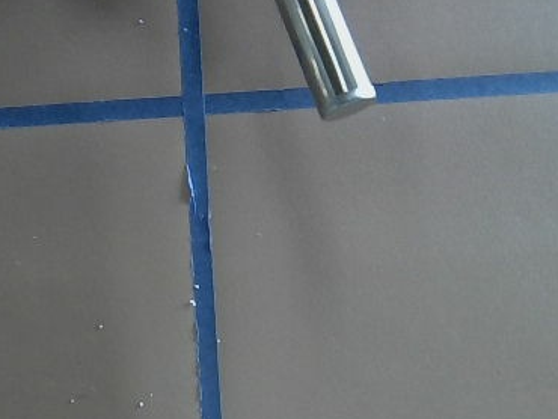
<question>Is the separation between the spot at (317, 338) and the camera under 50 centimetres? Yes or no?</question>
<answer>yes</answer>
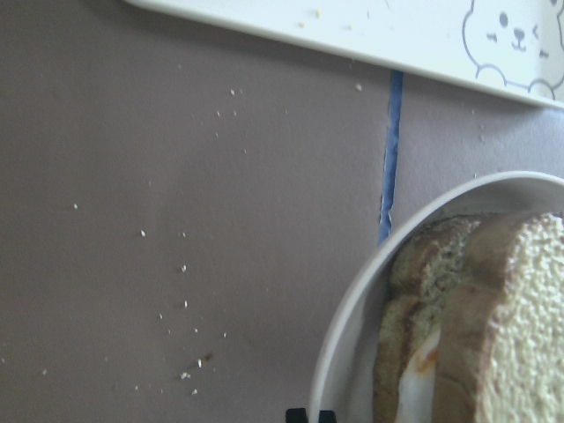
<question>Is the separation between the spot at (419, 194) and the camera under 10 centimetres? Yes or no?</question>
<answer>no</answer>
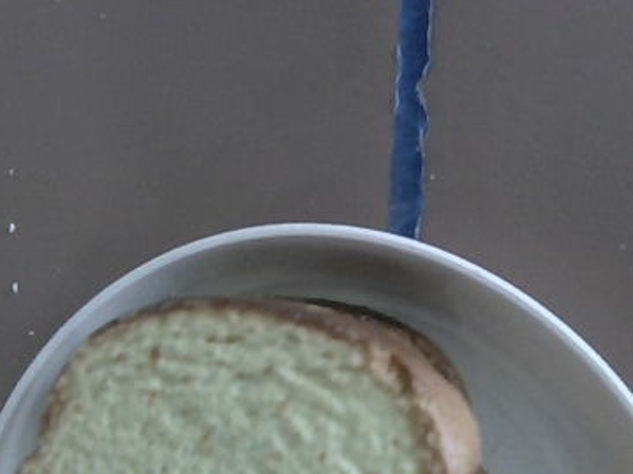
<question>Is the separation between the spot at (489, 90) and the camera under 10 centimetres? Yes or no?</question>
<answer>no</answer>
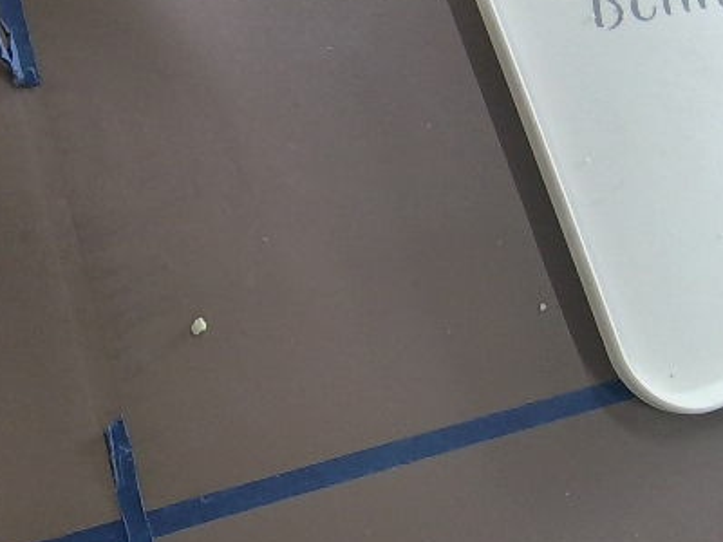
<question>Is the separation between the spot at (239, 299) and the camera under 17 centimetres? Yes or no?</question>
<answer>no</answer>
